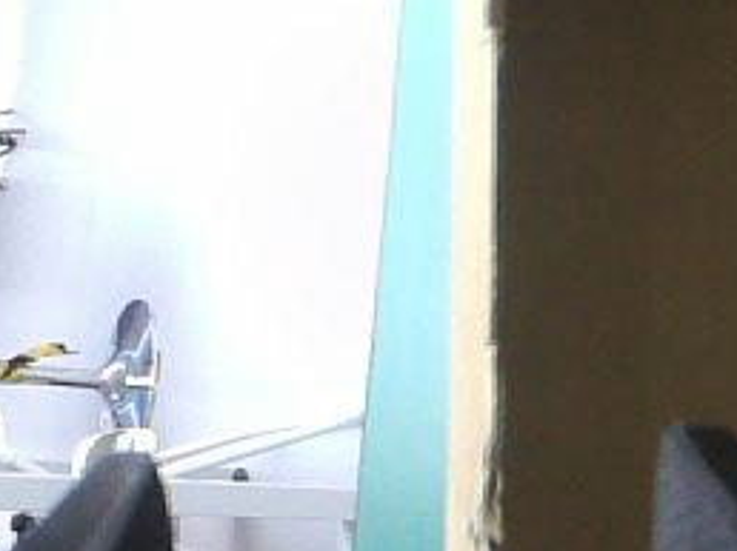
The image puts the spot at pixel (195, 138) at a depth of 13.0 feet.
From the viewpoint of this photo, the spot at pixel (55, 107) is 17.4 feet away.
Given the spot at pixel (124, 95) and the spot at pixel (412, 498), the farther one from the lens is the spot at pixel (124, 95).
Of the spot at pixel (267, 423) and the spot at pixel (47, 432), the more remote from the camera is the spot at pixel (47, 432).
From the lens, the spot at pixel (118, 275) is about 14.5 feet away.
